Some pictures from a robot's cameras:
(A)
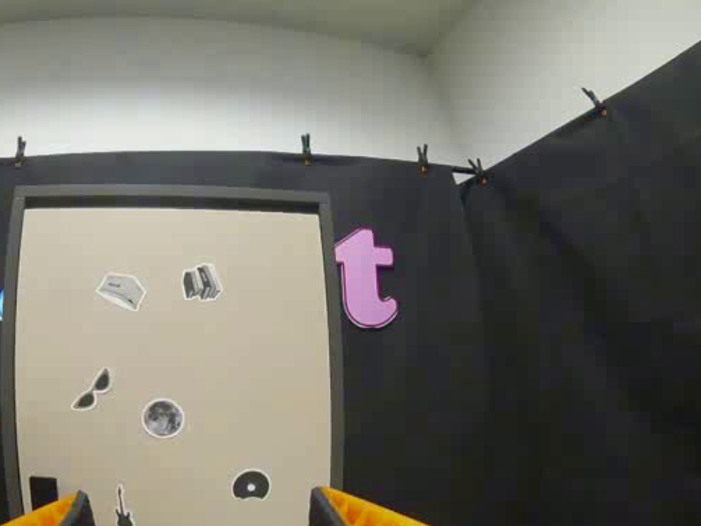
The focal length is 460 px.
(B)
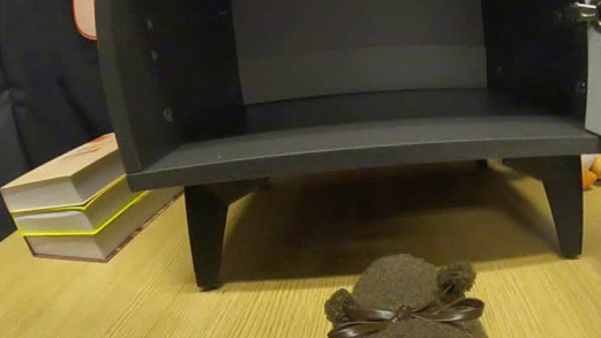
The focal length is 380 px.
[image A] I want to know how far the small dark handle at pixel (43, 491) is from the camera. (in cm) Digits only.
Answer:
34.7
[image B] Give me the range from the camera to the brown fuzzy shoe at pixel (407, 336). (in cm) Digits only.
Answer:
13.8
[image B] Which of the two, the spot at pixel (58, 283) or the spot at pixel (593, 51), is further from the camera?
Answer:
spot at pixel (58, 283)
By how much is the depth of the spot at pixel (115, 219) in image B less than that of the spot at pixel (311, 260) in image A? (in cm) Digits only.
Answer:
15.4
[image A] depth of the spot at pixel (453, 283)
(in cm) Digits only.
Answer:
126.8
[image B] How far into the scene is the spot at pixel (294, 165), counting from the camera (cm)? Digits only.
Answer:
23.5
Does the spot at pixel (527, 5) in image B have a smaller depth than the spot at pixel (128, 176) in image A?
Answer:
yes
